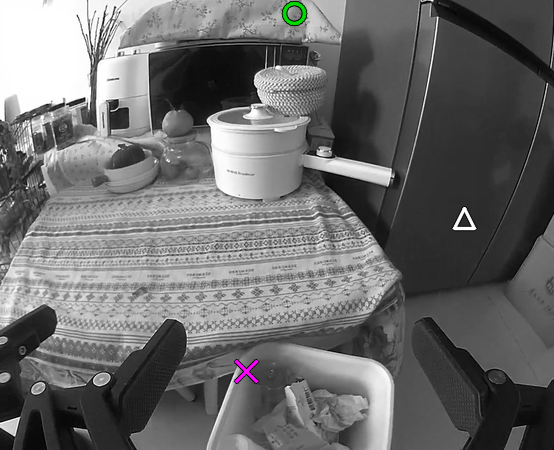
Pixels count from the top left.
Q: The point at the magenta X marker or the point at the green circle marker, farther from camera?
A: point at the green circle marker
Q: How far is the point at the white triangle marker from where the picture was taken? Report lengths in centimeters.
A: 57.8
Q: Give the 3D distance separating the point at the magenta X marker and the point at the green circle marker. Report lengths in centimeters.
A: 78.4
